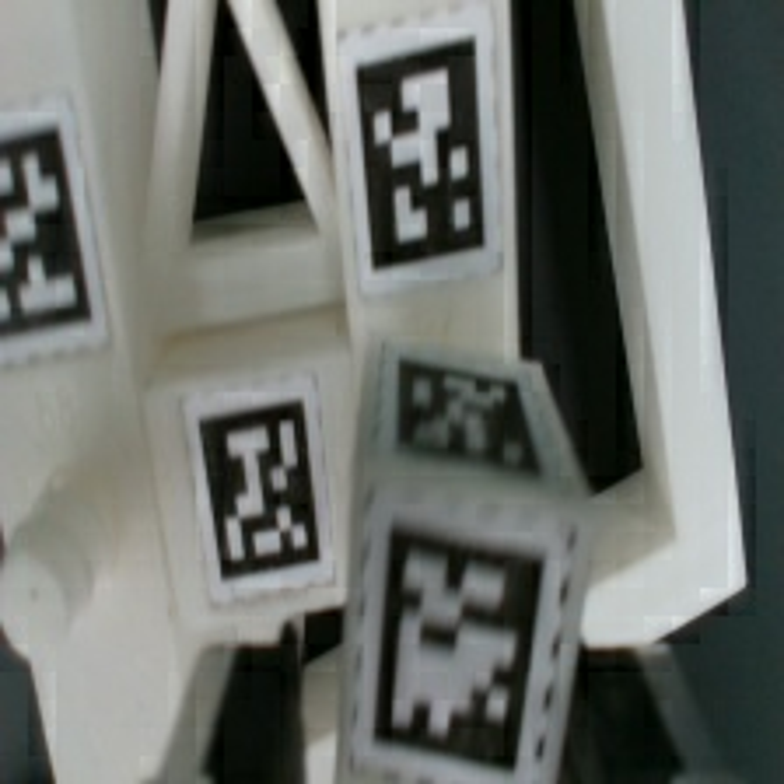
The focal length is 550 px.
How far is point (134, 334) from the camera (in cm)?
10.1
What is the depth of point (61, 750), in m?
0.12
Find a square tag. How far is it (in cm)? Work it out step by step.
Position in the image: (418, 92)
Endpoints: (351, 154), (494, 142)
Size in pixels = sqrt((494 - 351)^2 + (154 - 142)^2) = 144 px
Physical size ≈ 2.4 cm
Depth = focal length * physical size / size in pixels = 550 * 2.4 / 144 = 9.2 cm
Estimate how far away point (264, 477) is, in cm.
10.5
